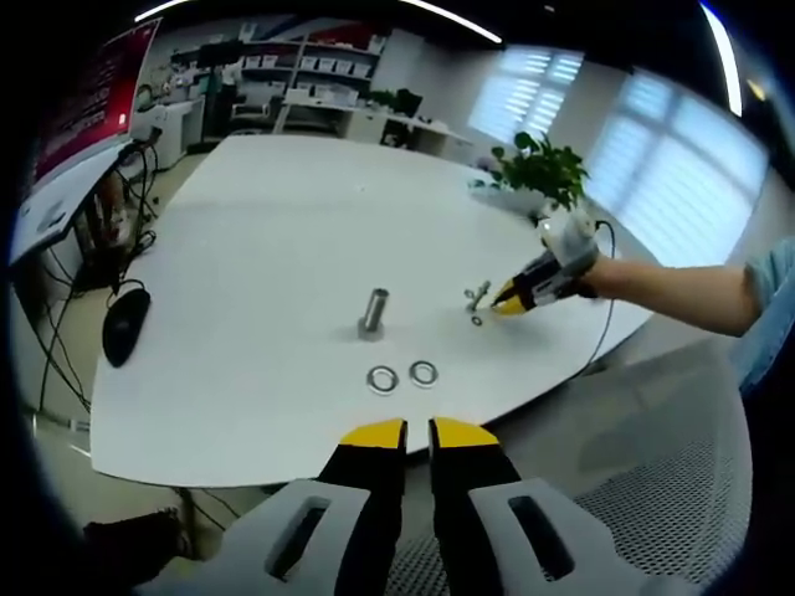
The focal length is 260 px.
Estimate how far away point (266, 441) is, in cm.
19.3
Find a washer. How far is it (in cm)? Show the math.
Location: (379, 371)
Edges: (367, 379), (398, 379)
Size in the image = 398 - 367 = 31 px
Physical size ~ 3.5 cm
Distance from the camera = focal length * physical size / size in the image = 260 * 3.5 / 31 = 29.4 cm
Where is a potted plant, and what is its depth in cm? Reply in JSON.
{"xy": [542, 174], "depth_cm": 82.5}
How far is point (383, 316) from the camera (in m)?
0.352
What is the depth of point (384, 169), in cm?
80.9
